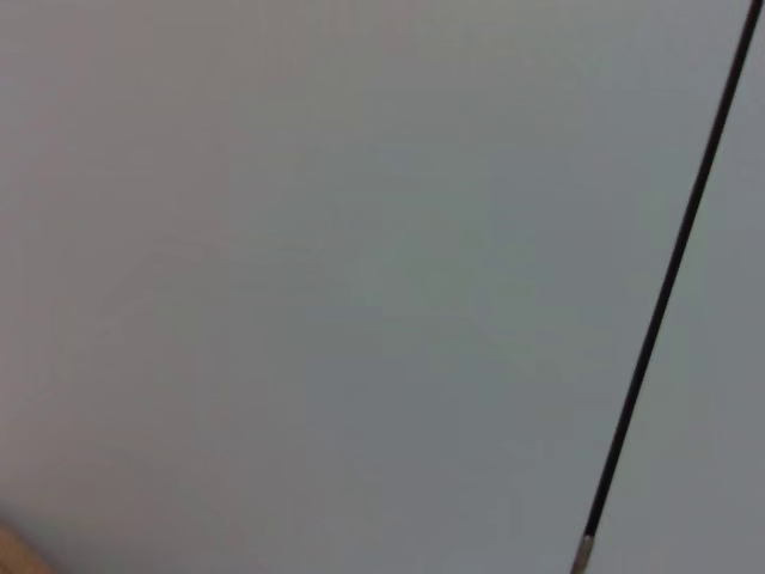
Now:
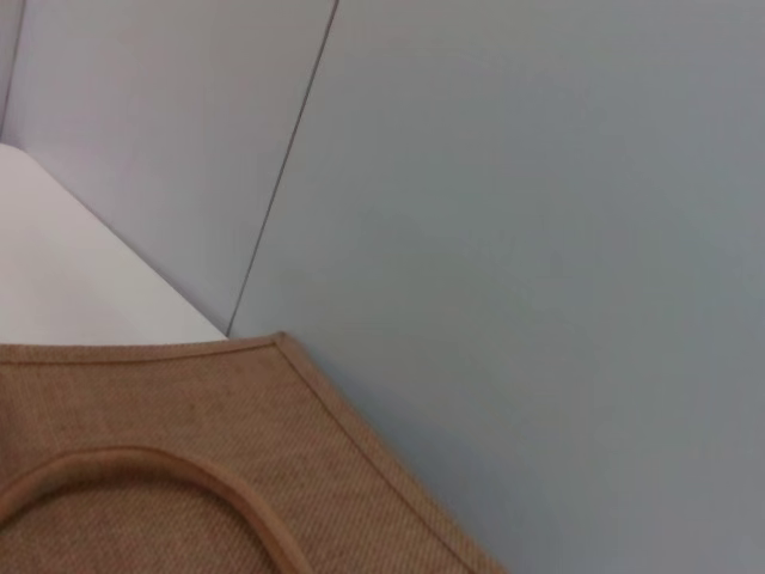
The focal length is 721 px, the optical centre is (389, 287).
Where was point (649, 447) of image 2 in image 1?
[343, 515]
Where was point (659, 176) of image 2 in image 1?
[292, 235]
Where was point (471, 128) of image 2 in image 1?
[111, 217]
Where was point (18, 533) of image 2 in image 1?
out of view
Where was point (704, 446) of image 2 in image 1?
[390, 499]
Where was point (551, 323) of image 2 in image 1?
[229, 407]
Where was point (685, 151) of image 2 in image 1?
[309, 207]
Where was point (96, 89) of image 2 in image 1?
out of view
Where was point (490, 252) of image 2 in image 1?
[156, 345]
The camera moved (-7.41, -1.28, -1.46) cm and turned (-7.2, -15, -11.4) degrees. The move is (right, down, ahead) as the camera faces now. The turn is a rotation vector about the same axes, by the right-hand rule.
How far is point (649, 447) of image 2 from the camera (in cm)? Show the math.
In image 1: (343, 515)
Lens distortion: small
Corrected for the turn = (343, 515) rotated by (7.2, 15, 11.4) degrees = (496, 426)
Shift in x = 496 − 649 = -153 px
Pixels from centre = 496 − 389 = 107 px
Depth = (focal length × move right − pixels from centre × move ahead) ÷ shift = (721 × (-7.41) − 107 × (-1.46)) ÷ (-153) = (-5342.61 − (-156.22)) ÷ (-153) = -5186.39 ÷ (-153) = 33.9 cm
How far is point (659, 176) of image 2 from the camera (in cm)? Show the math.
In image 1: (292, 235)
Lens distortion: small
Corrected for the turn = (292, 235) rotated by (7.2, 15, 11.4) degrees = (503, 143)
Shift in x = 503 − 659 = -156 px
Pixels from centre = 503 − 389 = 114 px
Depth = (focal length × move right − pixels from centre × move ahead) ÷ shift = (721 × (-7.41) − 114 × (-1.46)) ÷ (-156) = (-5342.61 − (-166.44)) ÷ (-156) = -5176.17 ÷ (-156) = 33.2 cm
